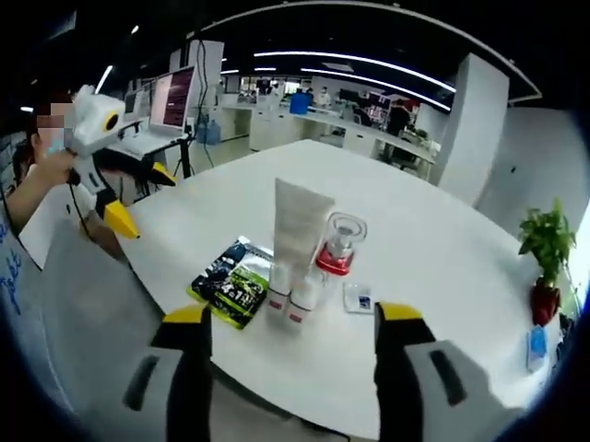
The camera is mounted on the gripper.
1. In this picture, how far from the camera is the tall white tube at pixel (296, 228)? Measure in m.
approx. 0.190 m
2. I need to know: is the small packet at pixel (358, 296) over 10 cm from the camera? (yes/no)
yes
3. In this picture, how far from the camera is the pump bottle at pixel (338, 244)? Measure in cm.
approx. 17.8 cm
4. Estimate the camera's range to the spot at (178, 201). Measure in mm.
approx. 446 mm
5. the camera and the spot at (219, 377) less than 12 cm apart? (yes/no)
no
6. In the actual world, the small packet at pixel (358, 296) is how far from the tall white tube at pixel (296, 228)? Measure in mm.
approx. 191 mm
